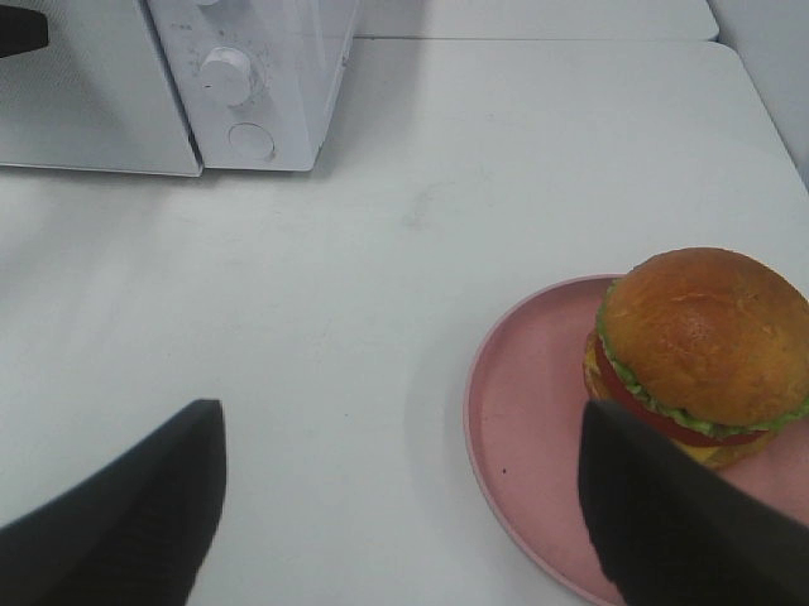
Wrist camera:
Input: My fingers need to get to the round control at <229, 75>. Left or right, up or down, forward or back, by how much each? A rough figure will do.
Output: Seen from the gripper's frame, the fingertips reach the round control at <229, 75> by moving 11 cm left, 5 cm up and 37 cm forward.
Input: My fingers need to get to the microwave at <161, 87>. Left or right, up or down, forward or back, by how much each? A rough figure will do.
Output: Seen from the gripper's frame, the fingertips reach the microwave at <161, 87> by moving 17 cm left, 4 cm up and 40 cm forward.
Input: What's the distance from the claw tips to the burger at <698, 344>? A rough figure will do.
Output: From the fingertips, the distance to the burger at <698, 344> comes to 23 cm.
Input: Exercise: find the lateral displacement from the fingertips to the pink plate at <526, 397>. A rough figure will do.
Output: The side-to-side move that centers the gripper on the pink plate at <526, 397> is 8 cm right.
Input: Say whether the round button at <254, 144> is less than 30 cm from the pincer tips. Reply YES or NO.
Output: NO.
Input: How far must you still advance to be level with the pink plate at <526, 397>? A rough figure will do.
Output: Along where the gripper points, the separation between its tips and the pink plate at <526, 397> is 24 cm.
